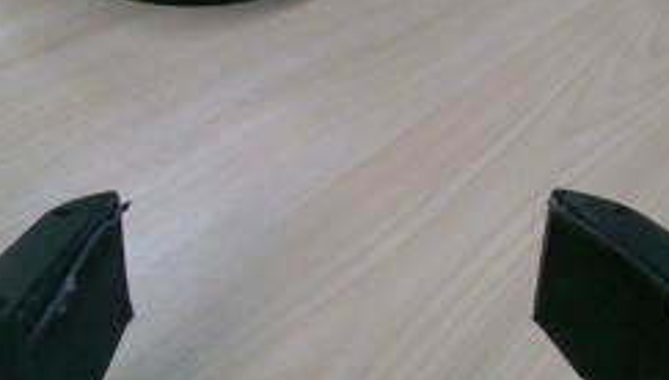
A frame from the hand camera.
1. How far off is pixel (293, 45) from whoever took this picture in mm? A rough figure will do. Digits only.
207
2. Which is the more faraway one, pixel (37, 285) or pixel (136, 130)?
pixel (136, 130)
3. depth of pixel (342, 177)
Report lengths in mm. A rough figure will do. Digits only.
188
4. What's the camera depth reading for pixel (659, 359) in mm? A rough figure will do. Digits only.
77
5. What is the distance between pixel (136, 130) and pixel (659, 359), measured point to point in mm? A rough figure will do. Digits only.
139
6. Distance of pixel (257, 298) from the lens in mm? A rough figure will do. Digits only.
159
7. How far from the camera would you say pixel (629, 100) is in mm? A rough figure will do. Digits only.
261
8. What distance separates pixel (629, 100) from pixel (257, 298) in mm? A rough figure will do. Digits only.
187
